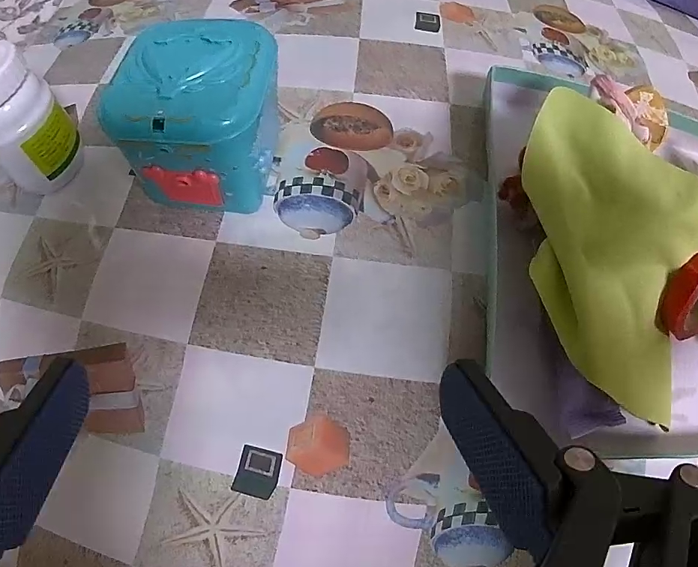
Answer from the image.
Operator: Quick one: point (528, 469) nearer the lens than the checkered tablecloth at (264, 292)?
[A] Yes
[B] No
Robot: A
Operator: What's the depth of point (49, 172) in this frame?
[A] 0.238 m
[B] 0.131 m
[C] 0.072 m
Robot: A
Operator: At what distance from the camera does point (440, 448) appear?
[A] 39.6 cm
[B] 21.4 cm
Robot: B
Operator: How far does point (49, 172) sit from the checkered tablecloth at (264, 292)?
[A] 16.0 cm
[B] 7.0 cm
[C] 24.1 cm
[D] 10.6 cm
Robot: A
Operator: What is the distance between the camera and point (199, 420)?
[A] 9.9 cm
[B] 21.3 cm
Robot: B
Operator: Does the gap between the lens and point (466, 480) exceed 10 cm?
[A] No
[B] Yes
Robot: B
